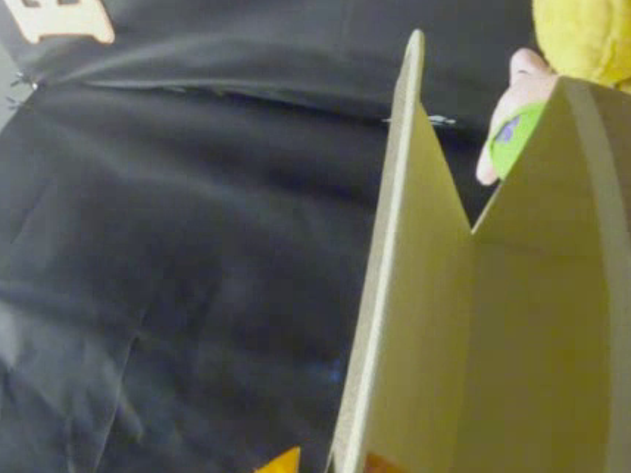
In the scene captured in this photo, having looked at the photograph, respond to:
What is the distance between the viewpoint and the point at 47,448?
719 millimetres

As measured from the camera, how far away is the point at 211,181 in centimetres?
100.6

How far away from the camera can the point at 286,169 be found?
996 mm

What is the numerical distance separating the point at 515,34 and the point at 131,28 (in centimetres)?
81.9

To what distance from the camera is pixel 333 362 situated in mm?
786

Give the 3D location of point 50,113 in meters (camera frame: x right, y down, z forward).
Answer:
(-0.754, -0.411, 1.192)

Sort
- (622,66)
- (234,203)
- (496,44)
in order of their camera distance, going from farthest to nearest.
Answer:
(234,203), (496,44), (622,66)

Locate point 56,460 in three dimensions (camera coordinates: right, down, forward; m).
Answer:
(-0.485, 0.466, 0.708)

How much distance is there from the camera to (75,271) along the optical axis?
91.4 cm

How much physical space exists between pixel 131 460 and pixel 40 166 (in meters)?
0.846

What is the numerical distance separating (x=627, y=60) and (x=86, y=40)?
115.7 cm

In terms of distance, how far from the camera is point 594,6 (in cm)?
33.4

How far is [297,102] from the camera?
107.5 centimetres

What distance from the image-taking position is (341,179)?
3.163 ft

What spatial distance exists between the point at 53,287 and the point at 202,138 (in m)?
0.496

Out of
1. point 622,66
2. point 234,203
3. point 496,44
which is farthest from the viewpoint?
point 234,203

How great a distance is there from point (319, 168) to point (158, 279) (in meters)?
0.413

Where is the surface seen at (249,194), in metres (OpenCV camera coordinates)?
(-0.135, -0.099, 0.975)

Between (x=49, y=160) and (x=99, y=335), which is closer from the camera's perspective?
(x=99, y=335)

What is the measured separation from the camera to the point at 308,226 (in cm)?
92.4

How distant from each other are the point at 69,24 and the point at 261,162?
64.9 cm

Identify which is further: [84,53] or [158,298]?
[84,53]
